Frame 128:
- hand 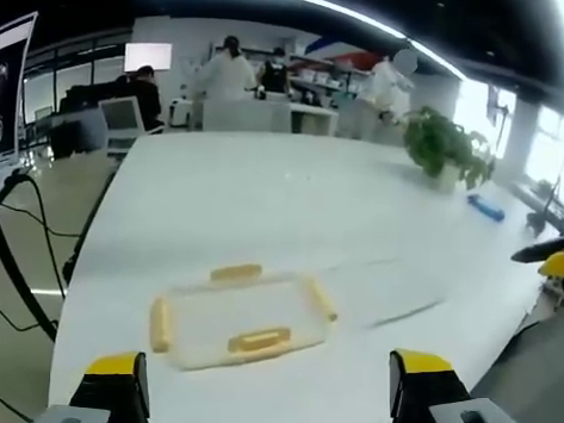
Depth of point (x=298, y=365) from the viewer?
217 millimetres
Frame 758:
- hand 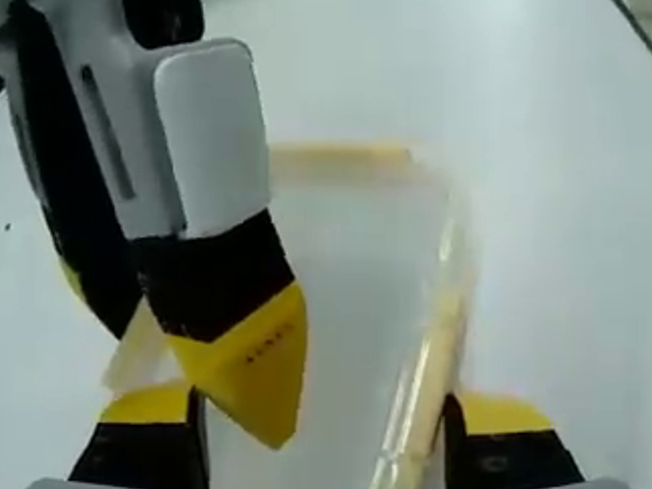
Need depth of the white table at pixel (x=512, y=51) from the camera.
286 millimetres
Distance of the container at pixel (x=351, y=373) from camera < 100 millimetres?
No
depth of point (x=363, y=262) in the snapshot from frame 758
227 millimetres
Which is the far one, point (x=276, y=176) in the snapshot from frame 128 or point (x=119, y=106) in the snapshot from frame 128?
Point (x=119, y=106) in the snapshot from frame 128
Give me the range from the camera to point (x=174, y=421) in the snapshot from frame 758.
90 millimetres
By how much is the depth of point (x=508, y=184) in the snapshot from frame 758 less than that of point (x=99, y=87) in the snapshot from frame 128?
2717 millimetres
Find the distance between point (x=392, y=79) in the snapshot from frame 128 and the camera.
1439 millimetres
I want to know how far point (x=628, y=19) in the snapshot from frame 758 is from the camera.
269 millimetres
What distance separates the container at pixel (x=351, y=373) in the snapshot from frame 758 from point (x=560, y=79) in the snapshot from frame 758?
242 millimetres
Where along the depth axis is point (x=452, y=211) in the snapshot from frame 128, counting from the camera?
667 millimetres
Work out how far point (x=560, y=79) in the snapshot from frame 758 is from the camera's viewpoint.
255 millimetres
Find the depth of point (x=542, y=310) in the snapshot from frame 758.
182 millimetres
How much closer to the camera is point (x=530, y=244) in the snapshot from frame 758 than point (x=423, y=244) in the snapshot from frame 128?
255 millimetres
